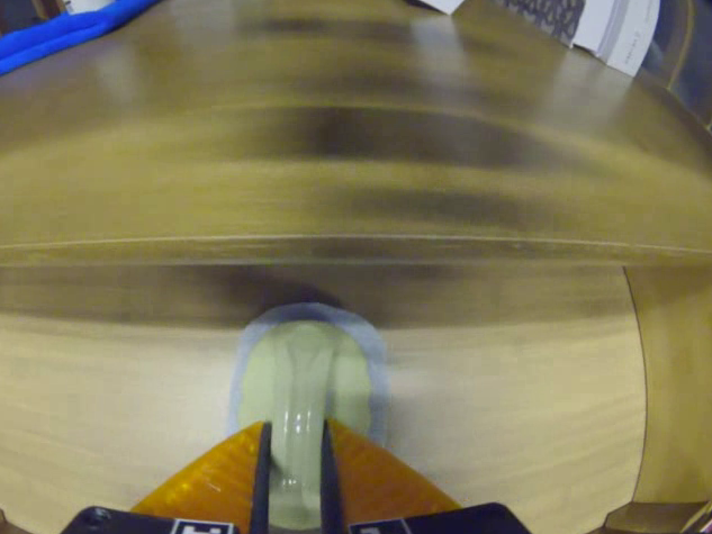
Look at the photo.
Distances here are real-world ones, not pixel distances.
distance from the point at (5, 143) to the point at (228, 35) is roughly 5.1 in
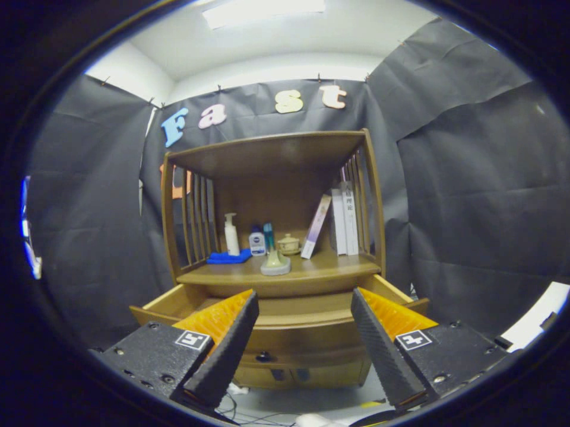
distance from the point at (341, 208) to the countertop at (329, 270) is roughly 9.4 in
